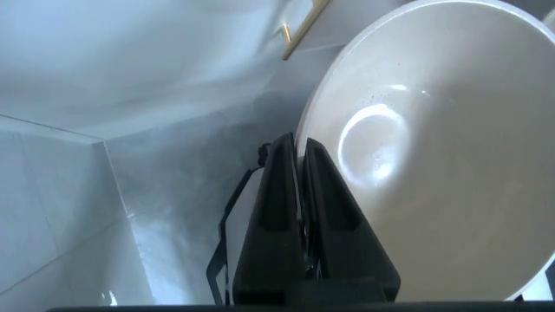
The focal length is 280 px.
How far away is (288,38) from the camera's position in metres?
0.33

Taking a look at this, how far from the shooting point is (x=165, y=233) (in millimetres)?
786

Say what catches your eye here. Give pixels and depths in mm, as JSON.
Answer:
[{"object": "deep bowl", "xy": [434, 156], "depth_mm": 165}]

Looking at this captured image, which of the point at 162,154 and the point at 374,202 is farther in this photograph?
the point at 162,154

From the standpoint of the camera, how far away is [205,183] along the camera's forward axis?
809 millimetres

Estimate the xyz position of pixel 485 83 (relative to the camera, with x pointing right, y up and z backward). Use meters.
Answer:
(0.107, 0.039, -0.142)

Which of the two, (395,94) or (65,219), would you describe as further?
(65,219)

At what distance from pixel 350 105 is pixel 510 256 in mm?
110

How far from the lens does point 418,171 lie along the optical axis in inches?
6.59

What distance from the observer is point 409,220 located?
0.534 feet

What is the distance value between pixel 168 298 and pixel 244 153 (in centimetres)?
47.4

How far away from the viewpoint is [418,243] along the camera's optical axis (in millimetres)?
156

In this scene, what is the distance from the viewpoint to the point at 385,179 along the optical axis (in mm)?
168

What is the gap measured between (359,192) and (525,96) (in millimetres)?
93

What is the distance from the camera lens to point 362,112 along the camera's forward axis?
15.7 cm

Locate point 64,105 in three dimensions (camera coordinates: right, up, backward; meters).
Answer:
(-0.235, 0.060, -0.310)

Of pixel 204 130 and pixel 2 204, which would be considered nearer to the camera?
pixel 2 204

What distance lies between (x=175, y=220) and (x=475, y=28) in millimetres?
801
